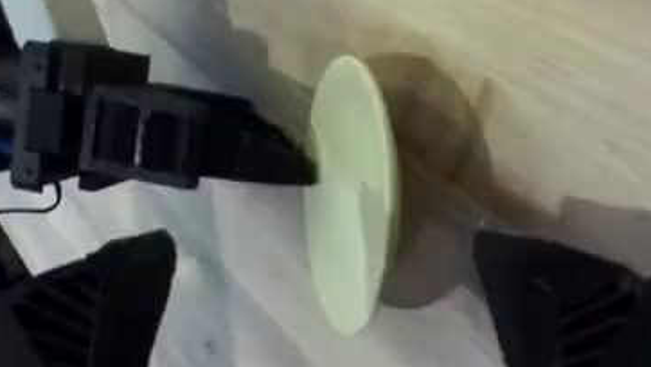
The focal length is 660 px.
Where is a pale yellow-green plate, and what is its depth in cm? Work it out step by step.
Location: (353, 200)
Edge pixels: (352, 58), (352, 333)
Apparent size = 333 - 58 = 275 px
Real size: about 10.9 cm
Distance = focal length * real size / apparent size = 660 * 10.9 / 275 = 26.2 cm
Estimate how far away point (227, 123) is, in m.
0.292
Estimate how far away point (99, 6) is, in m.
0.471
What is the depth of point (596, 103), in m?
0.221
